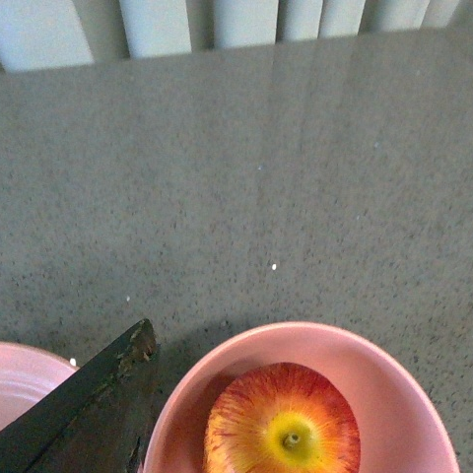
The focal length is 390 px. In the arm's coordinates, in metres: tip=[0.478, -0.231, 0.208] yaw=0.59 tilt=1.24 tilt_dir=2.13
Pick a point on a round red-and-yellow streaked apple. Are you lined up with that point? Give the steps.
Round red-and-yellow streaked apple: at (280, 419)
Where the gripper would land, going straight down: (275, 421)
Offset right in the image ≈ 0.002 m
Offset up in the image ≈ 0.001 m
Image right, in the arm's axes = (cos(yaw), sin(yaw)) = (cos(0.59), sin(0.59)) = (0.831, 0.556)
Image up, in the arm's axes = (-sin(yaw), cos(yaw)) = (-0.556, 0.831)
Move = offset right × image right + offset up × image up = 0.002 × (0.831, 0.556) + 0.001 × (-0.556, 0.831) = (0.001, 0.002) m
Goal = tip + move = (0.478, -0.231) + (0.001, 0.002) = (0.479, -0.229) m
Distance to move = √(0.001² + 0.002²) = 0.002 m
Lined up (within 0.02 m)? 0.002 < 0.02, so yes
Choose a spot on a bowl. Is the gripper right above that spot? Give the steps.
Bowl: at (404, 439)
Where the gripper would land, going straight down: (275, 421)
Offset right in the image ≈ 0.064 m
Offset up in the image ≈ 0.002 m
Image right, in the arm's axes = (cos(yaw), sin(yaw)) = (cos(0.59), sin(0.59)) = (0.831, 0.556)
Image up, in the arm's axes = (-sin(yaw), cos(yaw)) = (-0.556, 0.831)
Move = offset right × image right + offset up × image up = 0.064 × (0.831, 0.556) + 0.002 × (-0.556, 0.831) = (0.052, 0.037) m
Goal = tip + move = (0.478, -0.231) + (0.052, 0.037) = (0.530, -0.194) m
Distance to move = √(0.052² + 0.037²) = 0.064 m
Lined up (within 0.02 m)? 0.064 ≥ 0.02, so no
